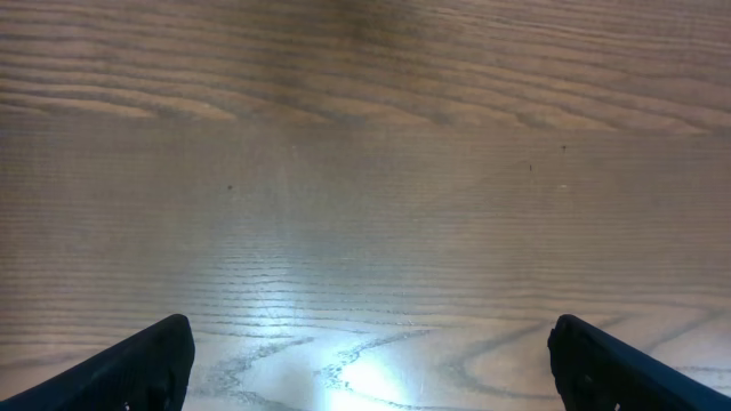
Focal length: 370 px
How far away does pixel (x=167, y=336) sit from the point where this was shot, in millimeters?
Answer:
Depth: 87 mm.
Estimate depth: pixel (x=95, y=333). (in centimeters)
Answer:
Somewhere near 29.1 cm.
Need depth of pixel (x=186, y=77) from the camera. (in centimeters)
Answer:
The camera is 29.0 cm from pixel (x=186, y=77).
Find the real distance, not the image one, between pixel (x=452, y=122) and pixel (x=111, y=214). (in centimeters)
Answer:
It comes to 28.8 cm.
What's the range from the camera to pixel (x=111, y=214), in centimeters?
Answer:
28.8 cm or so.
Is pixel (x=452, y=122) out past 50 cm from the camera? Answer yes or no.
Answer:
No.
